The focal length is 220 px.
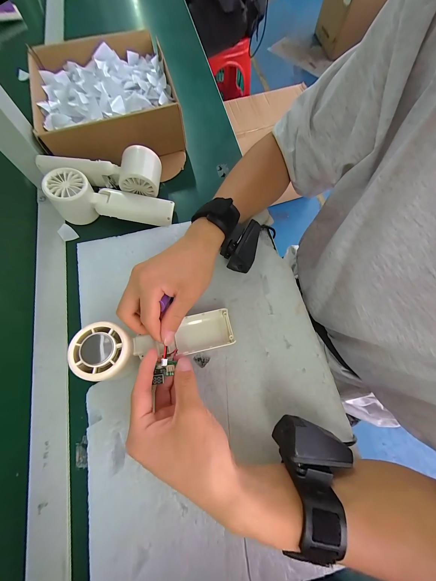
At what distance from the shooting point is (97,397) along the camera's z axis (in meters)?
0.250

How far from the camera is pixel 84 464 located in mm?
235

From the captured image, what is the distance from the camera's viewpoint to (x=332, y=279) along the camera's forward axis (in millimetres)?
274

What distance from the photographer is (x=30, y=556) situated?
211 millimetres

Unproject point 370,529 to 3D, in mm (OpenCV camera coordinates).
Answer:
(119, 186, 171)

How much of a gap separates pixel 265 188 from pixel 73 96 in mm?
315

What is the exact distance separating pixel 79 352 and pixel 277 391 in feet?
0.707

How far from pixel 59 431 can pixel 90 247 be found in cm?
22.7

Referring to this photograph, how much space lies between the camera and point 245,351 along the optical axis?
0.877ft

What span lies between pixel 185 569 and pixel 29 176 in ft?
1.680

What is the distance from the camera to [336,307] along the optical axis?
0.274m

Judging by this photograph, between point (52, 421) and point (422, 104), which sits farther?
point (52, 421)

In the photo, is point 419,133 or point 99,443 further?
point 99,443

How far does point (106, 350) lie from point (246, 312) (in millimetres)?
164

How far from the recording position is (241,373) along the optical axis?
259 mm

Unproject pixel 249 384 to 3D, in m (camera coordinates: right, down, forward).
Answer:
(0.036, 0.109, 0.255)

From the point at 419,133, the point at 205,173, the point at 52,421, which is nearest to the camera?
the point at 419,133

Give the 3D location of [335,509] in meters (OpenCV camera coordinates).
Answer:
(0.091, 0.170, 0.170)

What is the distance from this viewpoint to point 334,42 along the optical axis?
1629 millimetres

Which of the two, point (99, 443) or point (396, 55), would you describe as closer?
point (396, 55)

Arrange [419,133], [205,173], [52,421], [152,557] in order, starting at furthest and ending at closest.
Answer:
1. [205,173]
2. [52,421]
3. [152,557]
4. [419,133]

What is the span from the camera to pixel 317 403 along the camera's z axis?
25.2cm

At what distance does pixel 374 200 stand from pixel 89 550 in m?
0.422
